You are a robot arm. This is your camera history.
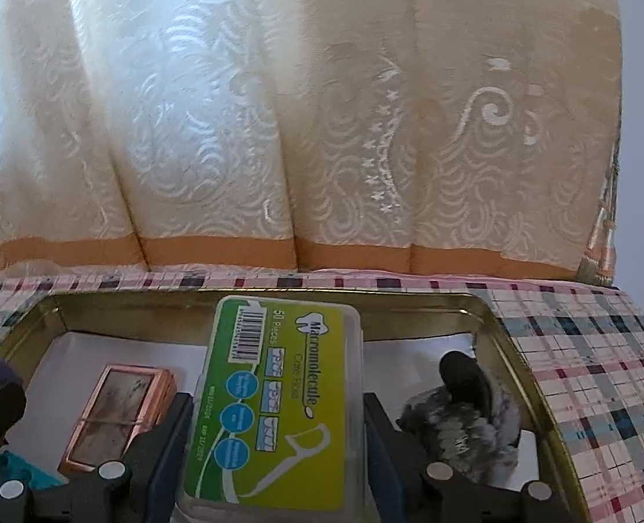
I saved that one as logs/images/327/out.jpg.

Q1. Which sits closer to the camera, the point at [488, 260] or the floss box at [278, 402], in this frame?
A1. The floss box at [278, 402].

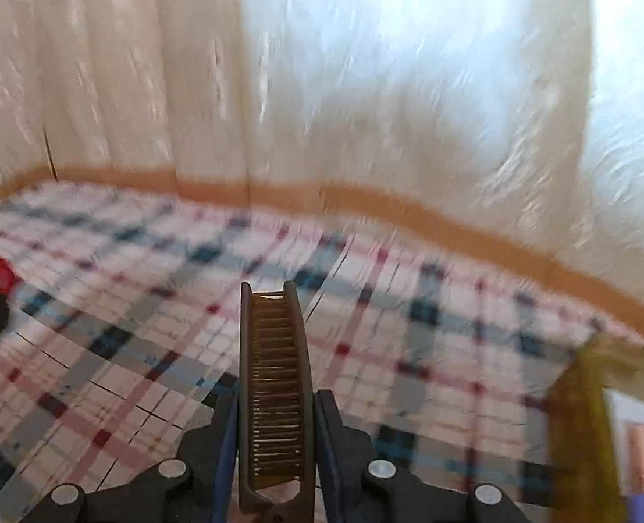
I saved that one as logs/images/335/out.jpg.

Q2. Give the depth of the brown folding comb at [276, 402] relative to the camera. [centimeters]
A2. Approx. 11.0cm.

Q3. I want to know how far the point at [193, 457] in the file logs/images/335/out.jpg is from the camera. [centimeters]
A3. Approx. 7.5cm.

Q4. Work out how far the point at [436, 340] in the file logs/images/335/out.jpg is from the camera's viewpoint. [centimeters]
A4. Approx. 21.8cm.

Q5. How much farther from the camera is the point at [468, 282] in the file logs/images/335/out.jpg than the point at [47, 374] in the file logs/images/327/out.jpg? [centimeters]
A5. 10.9cm.

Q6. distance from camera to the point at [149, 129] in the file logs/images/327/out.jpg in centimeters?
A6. Approx. 24.8cm.

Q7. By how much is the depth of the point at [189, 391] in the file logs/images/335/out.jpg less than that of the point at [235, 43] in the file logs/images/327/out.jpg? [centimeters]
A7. 5.3cm.

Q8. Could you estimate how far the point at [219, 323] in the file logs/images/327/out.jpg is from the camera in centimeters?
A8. Approx. 11.4cm.

